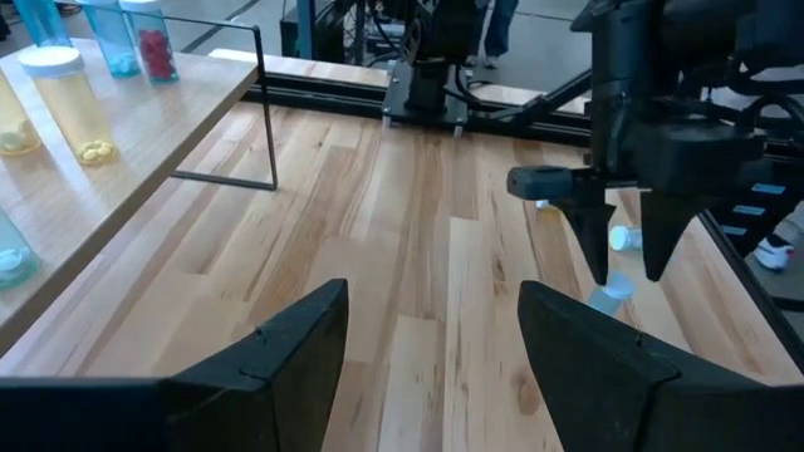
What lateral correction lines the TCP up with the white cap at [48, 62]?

left 8 inches

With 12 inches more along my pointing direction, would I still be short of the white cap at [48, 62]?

no

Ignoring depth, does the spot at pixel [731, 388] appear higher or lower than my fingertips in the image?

lower

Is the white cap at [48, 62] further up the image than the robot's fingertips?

yes

